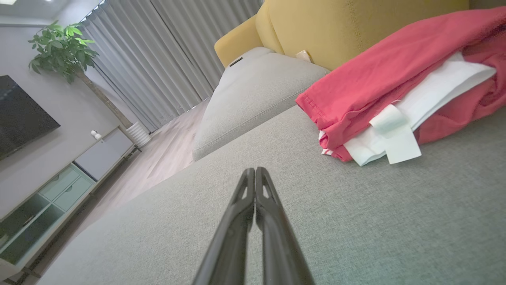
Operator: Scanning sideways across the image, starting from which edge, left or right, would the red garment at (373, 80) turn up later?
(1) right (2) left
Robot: 2
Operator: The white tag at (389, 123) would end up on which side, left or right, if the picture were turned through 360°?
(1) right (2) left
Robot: 1
